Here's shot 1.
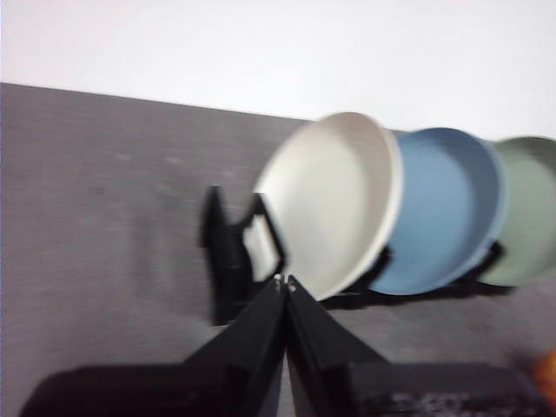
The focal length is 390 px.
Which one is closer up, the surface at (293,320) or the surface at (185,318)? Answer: The surface at (293,320).
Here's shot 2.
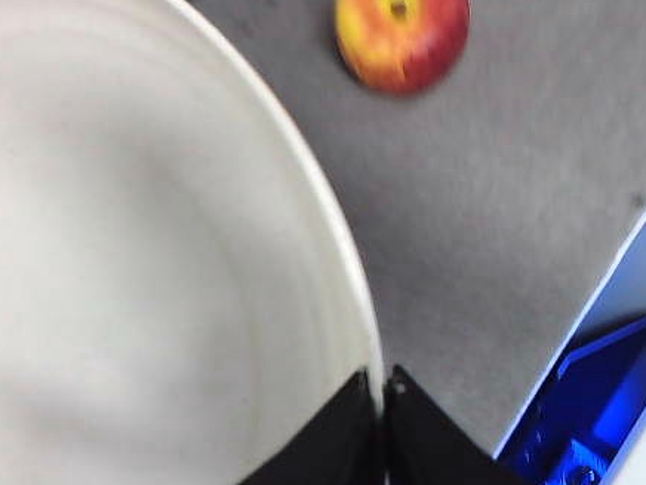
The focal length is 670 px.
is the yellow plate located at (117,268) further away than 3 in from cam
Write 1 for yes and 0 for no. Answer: 1
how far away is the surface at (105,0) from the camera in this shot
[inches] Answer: 5.8 in.
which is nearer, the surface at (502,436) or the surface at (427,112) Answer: The surface at (502,436).
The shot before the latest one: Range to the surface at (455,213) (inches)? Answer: 16.4 in.
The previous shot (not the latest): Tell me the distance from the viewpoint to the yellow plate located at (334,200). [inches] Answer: 16.2 in.
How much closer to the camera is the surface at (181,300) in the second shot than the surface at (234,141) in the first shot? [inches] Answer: 19.5 in.
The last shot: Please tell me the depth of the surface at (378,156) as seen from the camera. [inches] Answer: 15.0 in.
